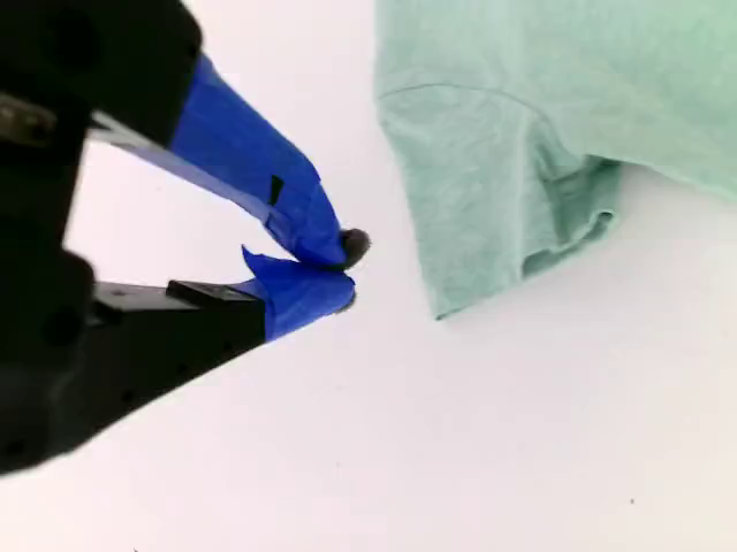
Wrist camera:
Input: I want to know how far point x=547, y=215 is from the camera. Spell it out.
Output: twenty-two centimetres
Input: If you stretched a string from point x=571, y=212 straight to point x=560, y=278, how long would it be? Spell it out.
Output: three centimetres
Input: Find the depth of point x=560, y=278. Spell it out.
Output: twenty-four centimetres
Input: How far off is point x=571, y=212 from whoever took this picture? Spell it out.
Output: twenty-three centimetres
